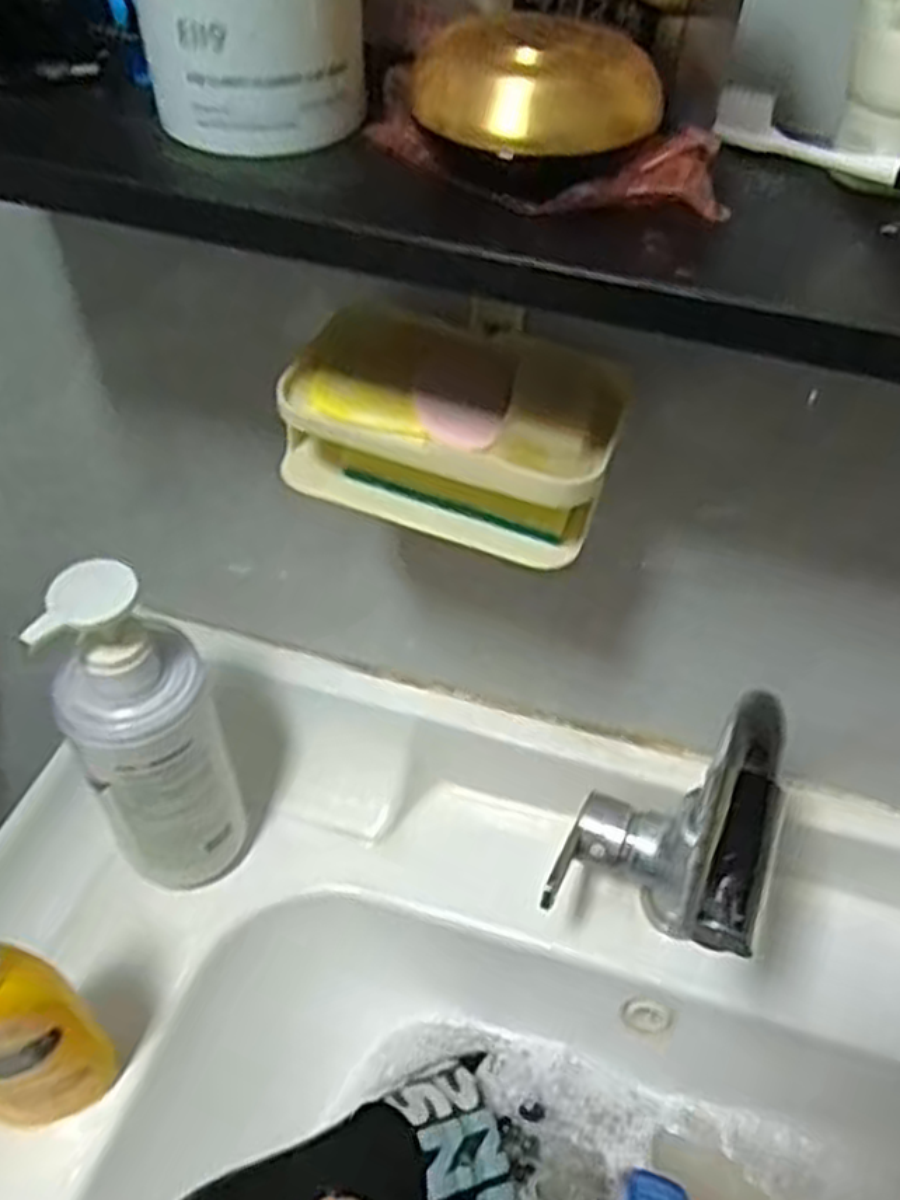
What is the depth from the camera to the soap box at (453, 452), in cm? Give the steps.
Edge pixels: (280, 374), (605, 481)
True size parallel to the image plane ≈ 14.7 cm
Size in the image = √((605 - 280)² + (481 - 374)²) = 342 px
Focal length ≈ 1010 px
Distance from the camera = focal length × true size / size in the image = 1010 × 14.7 / 342 = 43.4 cm
